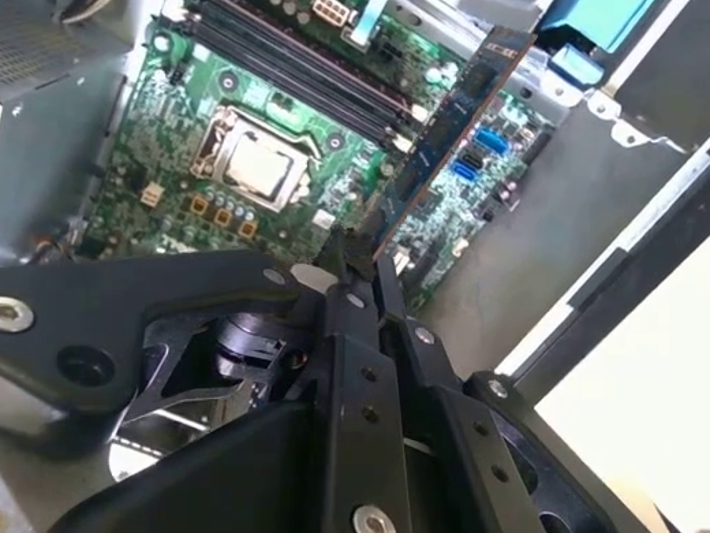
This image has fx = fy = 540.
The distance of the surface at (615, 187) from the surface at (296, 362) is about 22.8 centimeters.
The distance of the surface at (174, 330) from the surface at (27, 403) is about 3.0 centimeters.
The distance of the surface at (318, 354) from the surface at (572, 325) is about 17.3 centimeters.
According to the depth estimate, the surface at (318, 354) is 10.1 centimeters from the camera.
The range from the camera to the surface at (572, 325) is 24.0 centimeters.
